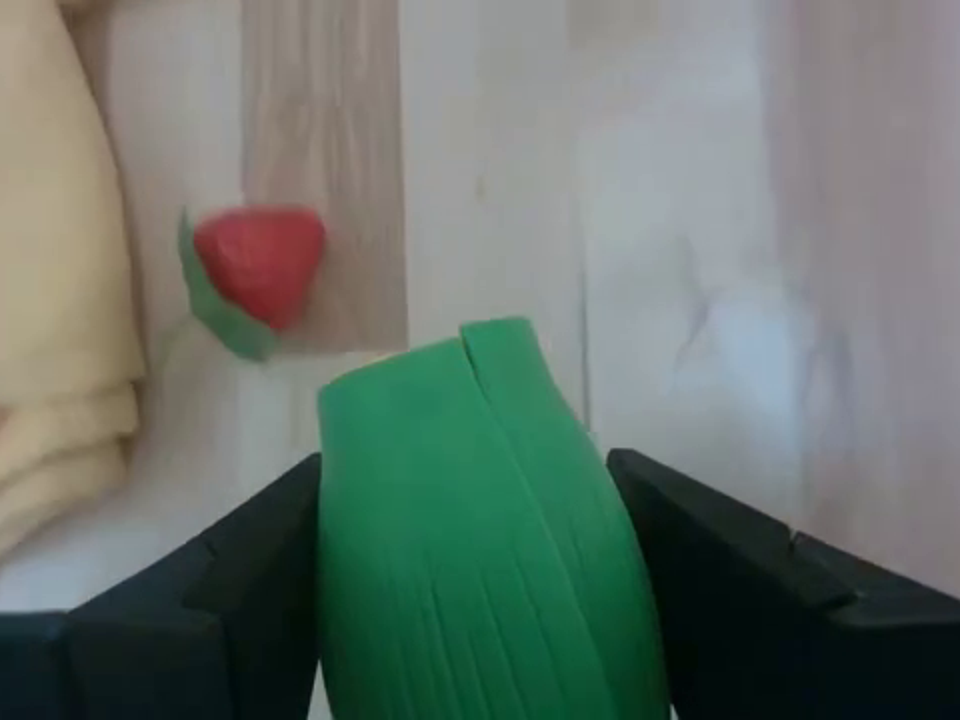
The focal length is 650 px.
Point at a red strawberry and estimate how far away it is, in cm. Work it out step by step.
Pixel: (261, 243)
Endpoints: (194, 239), (312, 276)
Span in pixels = sqrt((312 - 194)^2 + (276 - 239)^2) = 124 px
Real span: about 2.9 cm
Depth = focal length * real span / span in pixels = 650 * 2.9 / 124 = 15.2 cm
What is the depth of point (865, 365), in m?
0.140
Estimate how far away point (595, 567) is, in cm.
7.3
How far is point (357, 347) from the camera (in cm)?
16.8
